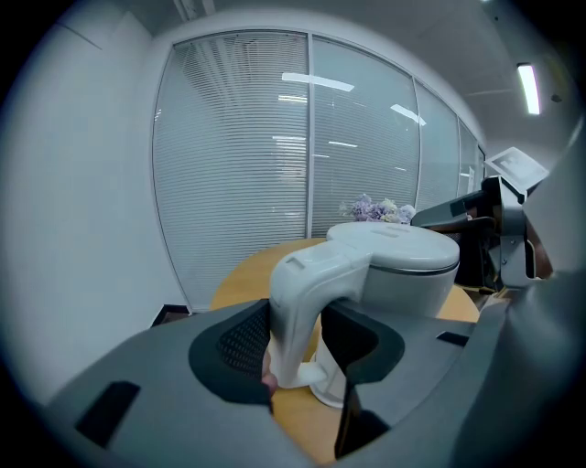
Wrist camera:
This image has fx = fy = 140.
What's the distance to pixel (381, 174) from the camera position? Roughly is fine. Say it as you would aloud.
Ninety-two centimetres
Pixel (341, 113) and pixel (180, 271): which of them is farther from the lens?
Pixel (180, 271)
Estimate the distance from the camera to pixel (272, 203). Roughly is fine. Say it as you would aloud.
Eighty-five centimetres
What distance is pixel (230, 233) from the camera at? Roughly is fine. Say it as you would aloud.
Eighty-six centimetres
What's the camera depth reading for pixel (231, 184)? Roughly is fine. Say it as you would aloud.
Seventy-six centimetres
From pixel (215, 291), how far is pixel (180, 271)? Roughly is fine. Say it as you would aloud.
Thirty-one centimetres
What distance separates pixel (215, 291) from the camera? Roughly is fine. Say it as you would aloud.
Ninety-eight centimetres
Could you tell me how far apart pixel (231, 184) and pixel (381, 174) really are? Roughly is fine. Say it as you would aloud.
One hundred eight centimetres
